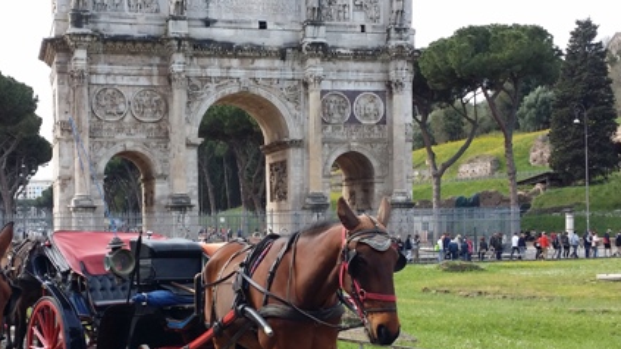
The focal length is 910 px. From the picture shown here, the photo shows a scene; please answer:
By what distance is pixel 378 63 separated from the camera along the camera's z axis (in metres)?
35.0

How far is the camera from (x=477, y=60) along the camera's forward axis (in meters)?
41.8

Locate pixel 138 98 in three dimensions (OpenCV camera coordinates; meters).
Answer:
(-6.13, -2.70, 32.46)

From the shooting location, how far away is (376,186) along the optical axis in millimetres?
35495

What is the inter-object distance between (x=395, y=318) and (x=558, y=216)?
1819 inches

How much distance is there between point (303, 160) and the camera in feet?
112

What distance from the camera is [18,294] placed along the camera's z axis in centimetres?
492

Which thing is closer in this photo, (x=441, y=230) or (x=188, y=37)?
(x=188, y=37)

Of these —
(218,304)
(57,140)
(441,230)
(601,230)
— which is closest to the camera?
(218,304)

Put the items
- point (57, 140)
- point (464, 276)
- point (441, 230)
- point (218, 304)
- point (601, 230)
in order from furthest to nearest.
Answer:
point (601, 230), point (441, 230), point (57, 140), point (464, 276), point (218, 304)

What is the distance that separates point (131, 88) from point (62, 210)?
4.96 meters

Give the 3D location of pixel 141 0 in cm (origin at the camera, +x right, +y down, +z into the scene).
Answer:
(-596, -615, 3224)

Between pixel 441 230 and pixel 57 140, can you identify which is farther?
pixel 441 230

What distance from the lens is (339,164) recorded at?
3786 centimetres

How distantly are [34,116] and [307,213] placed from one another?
71.2ft

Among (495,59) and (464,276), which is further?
(495,59)

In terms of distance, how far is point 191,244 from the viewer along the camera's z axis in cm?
884

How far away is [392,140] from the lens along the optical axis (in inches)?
1376

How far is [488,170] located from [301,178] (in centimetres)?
3903

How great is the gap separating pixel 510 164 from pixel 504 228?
4603 millimetres

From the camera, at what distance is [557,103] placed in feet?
184

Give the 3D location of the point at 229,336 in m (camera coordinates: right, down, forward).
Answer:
(-0.62, 1.25, 6.97)

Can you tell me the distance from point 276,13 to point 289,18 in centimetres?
52
